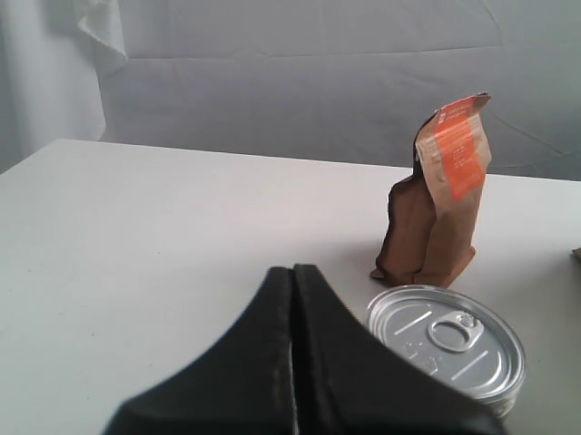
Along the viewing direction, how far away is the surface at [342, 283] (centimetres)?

about 42.6 cm

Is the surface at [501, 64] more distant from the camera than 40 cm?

yes

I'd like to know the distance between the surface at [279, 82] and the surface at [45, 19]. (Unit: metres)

about 0.421 m

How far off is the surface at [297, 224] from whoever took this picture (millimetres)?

about 514 mm

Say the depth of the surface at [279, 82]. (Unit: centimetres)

about 86.2 cm

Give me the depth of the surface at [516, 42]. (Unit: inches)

about 31.3 in

